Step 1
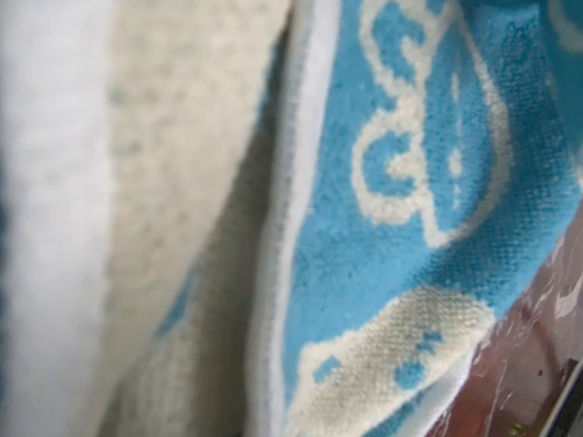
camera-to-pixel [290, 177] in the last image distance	0.064 m
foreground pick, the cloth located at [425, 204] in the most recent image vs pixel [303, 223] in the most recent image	pixel [303, 223] in the most recent image
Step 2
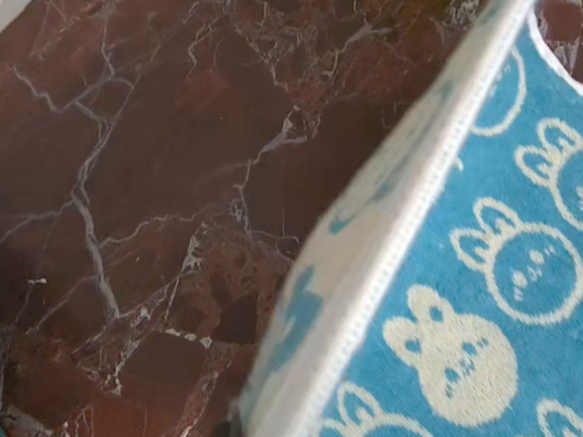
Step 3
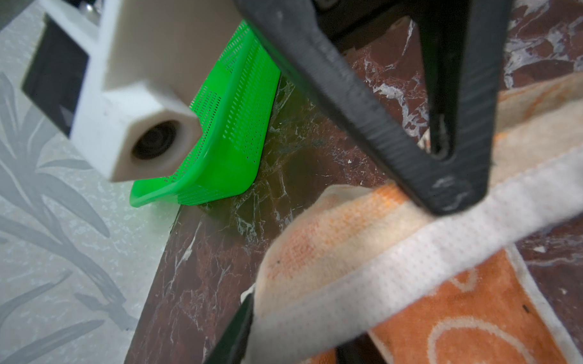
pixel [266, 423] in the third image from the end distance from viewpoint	0.072 m
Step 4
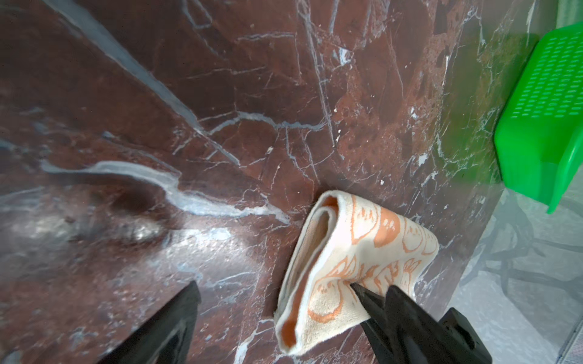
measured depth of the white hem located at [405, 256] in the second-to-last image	0.063 m
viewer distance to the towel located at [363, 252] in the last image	0.199 m
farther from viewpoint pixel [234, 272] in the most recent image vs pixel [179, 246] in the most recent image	pixel [234, 272] in the most recent image
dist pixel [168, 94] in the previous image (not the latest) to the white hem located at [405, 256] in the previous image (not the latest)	0.097 m
